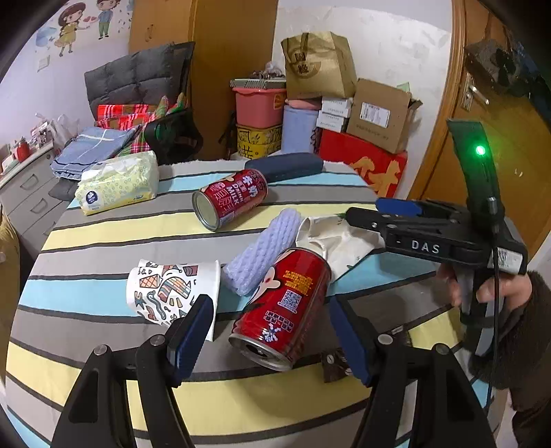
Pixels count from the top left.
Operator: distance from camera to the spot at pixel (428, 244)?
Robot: 104 millimeters
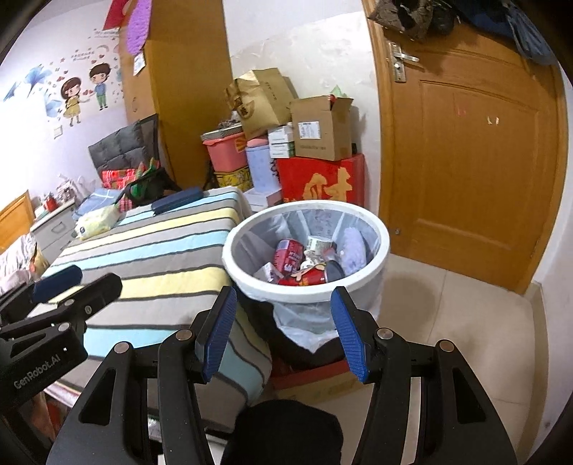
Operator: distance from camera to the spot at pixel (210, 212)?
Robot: 452 millimeters
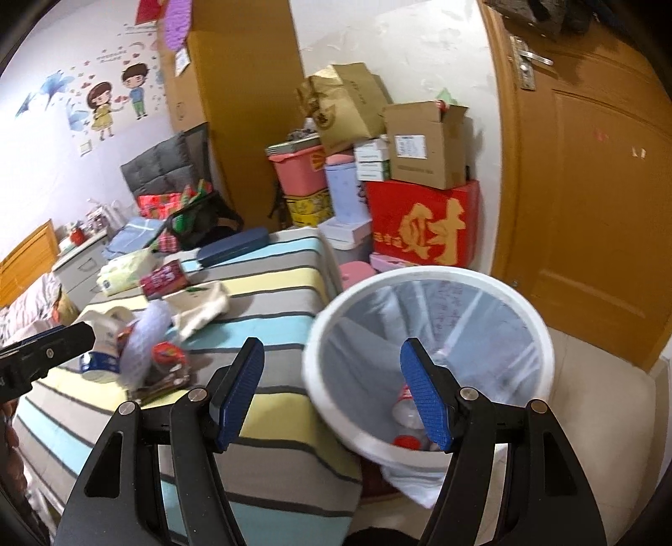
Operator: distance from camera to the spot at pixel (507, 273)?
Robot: 781 millimeters
